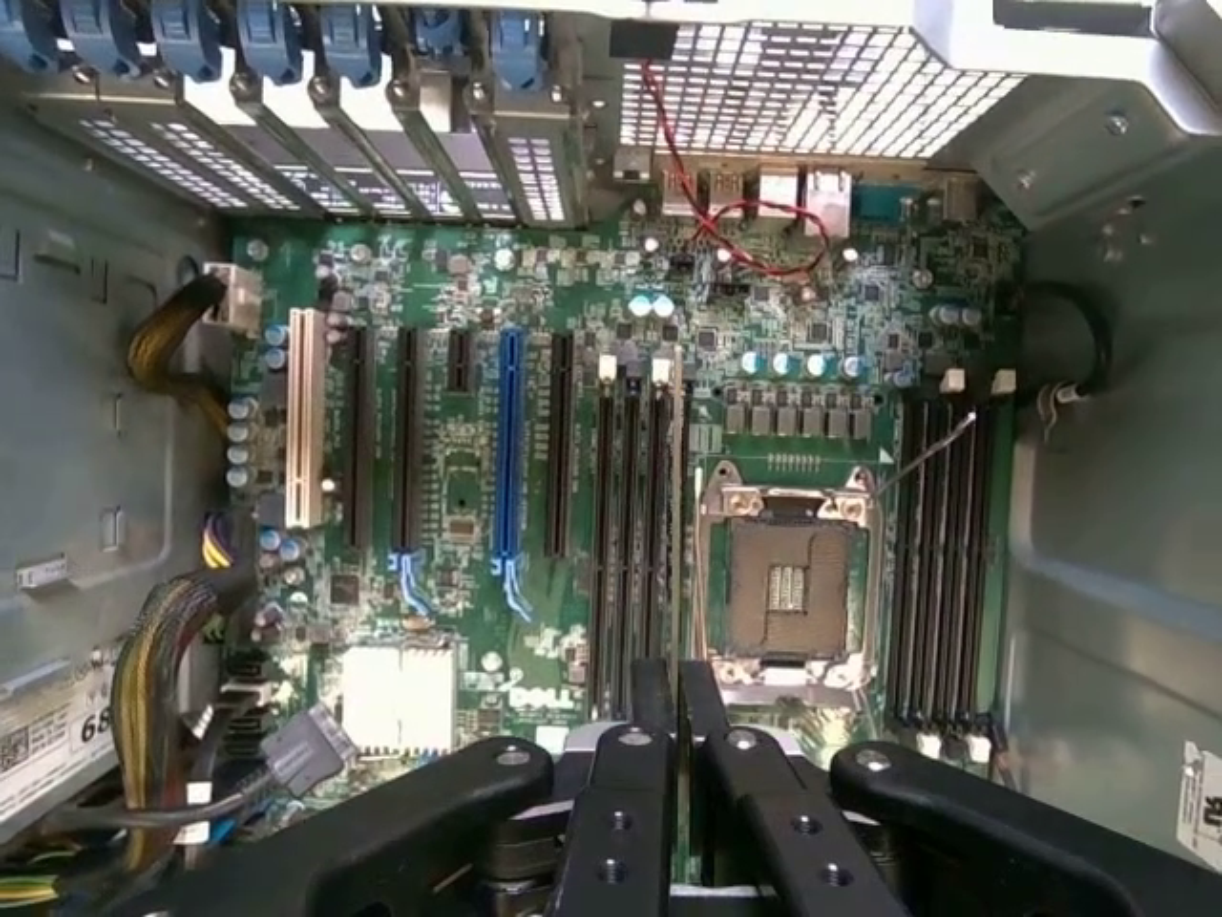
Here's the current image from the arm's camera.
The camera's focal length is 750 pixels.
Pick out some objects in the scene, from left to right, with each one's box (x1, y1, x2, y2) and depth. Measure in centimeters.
black yellow cable bundle: [126, 275, 227, 432], 23.4 cm
blue plastic clip: [149, 0, 221, 82], 17.6 cm
green motherboard: [225, 180, 1020, 804], 30.6 cm
blue plastic clip: [237, 0, 304, 86], 17.7 cm
blue plastic clip: [319, 4, 382, 88], 17.7 cm
black memory slot: [344, 327, 376, 550], 29.3 cm
black memory slot: [390, 329, 424, 554], 29.5 cm
blue plastic clip: [412, 8, 466, 59], 18.2 cm
black memory slot: [447, 329, 475, 394], 29.4 cm
blue plastic clip: [491, 11, 544, 90], 17.6 cm
blue expansion slot: [491, 329, 531, 621], 29.5 cm
black memory slot: [544, 332, 575, 558], 29.4 cm
black memory slot: [590, 388, 615, 718], 30.5 cm
black memory slot: [609, 378, 642, 718], 30.1 cm
white heat sink: [621, 21, 1022, 159], 21.3 cm
black memory slot: [632, 390, 672, 659], 30.5 cm
red wire: [642, 61, 831, 277], 26.1 cm
black memory slot: [886, 401, 926, 722], 31.1 cm

